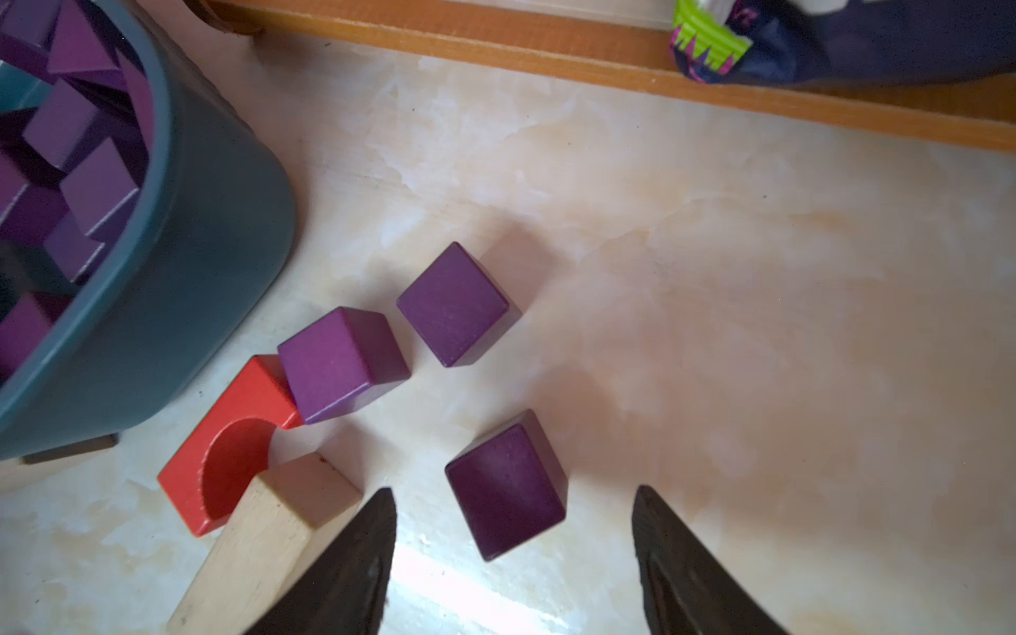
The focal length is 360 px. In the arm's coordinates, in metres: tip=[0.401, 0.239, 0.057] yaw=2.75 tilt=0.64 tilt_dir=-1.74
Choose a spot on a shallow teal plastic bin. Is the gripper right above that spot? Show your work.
Shallow teal plastic bin: at (199, 254)
Spot straight below the gripper: (519, 492)
Gap right in the picture ~ -0.103 m
Gap up in the picture ~ 0.068 m
Picture right, in the arm's axes = (cos(yaw), sin(yaw)) = (cos(2.75), sin(2.75)) = (-0.924, 0.382)
Picture up, in the arm's axes = (-sin(yaw), cos(yaw)) = (-0.382, -0.924)
Move = gap right * picture right + gap up * picture up = -0.103 * (-0.924, 0.382) + 0.068 * (-0.382, -0.924) = (0.069, -0.102) m
Target = tip + move = (0.401, 0.239) + (0.069, -0.102) = (0.470, 0.137) m
Length of the move = sqrt(0.069**2 + (-0.102)**2) = 0.123 m
Lined up (within 0.02 m)? 0.123 >= 0.02, so no
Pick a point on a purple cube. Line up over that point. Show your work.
Purple cube: at (506, 474)
Spot straight below the gripper: (519, 492)
Gap right in the picture ~ -0.004 m
Gap up in the picture ~ 0.005 m
Picture right, in the arm's axes = (cos(yaw), sin(yaw)) = (cos(2.75), sin(2.75)) = (-0.924, 0.382)
Picture up, in the arm's axes = (-sin(yaw), cos(yaw)) = (-0.382, -0.924)
Move = gap right * picture right + gap up * picture up = -0.004 * (-0.924, 0.382) + 0.005 * (-0.382, -0.924) = (0.002, -0.006) m
Target = tip + move = (0.401, 0.239) + (0.002, -0.006) = (0.403, 0.233) m
Length of the move = sqrt(0.002**2 + (-0.006)**2) = 0.006 m
Lined up already (within 0.02 m)? 0.006 < 0.02, so yes
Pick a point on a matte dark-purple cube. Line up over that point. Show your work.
Matte dark-purple cube: at (344, 364)
Spot straight below the gripper: (519, 492)
Gap right in the picture ~ -0.060 m
Gap up in the picture ~ 0.036 m
Picture right, in the arm's axes = (cos(yaw), sin(yaw)) = (cos(2.75), sin(2.75)) = (-0.924, 0.382)
Picture up, in the arm's axes = (-sin(yaw), cos(yaw)) = (-0.382, -0.924)
Move = gap right * picture right + gap up * picture up = -0.060 * (-0.924, 0.382) + 0.036 * (-0.382, -0.924) = (0.042, -0.056) m
Target = tip + move = (0.401, 0.239) + (0.042, -0.056) = (0.443, 0.183) m
Length of the move = sqrt(0.042**2 + (-0.056)**2) = 0.070 m
Lined up already (within 0.02 m)? 0.070 >= 0.02, so no
